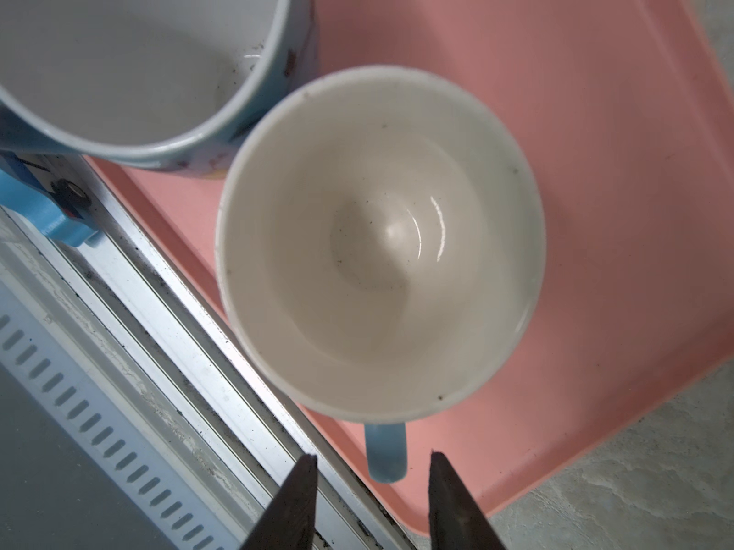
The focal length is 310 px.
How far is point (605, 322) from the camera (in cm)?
18.9
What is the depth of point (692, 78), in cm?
15.9
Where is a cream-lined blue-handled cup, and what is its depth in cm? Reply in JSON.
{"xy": [383, 245], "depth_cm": 17.1}
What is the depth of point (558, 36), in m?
0.161
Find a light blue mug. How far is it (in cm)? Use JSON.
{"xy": [28, 96], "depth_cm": 7.6}
